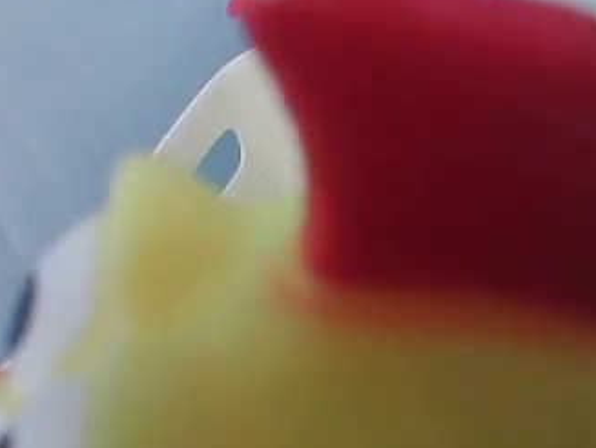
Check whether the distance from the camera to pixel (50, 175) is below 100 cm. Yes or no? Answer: yes
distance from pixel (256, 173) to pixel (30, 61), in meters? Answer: about 0.154 m
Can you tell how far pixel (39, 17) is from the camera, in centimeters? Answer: about 51.5 cm
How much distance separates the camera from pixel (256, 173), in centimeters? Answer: about 48.1 cm
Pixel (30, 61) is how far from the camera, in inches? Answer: about 20.3 in
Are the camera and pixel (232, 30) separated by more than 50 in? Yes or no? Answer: no
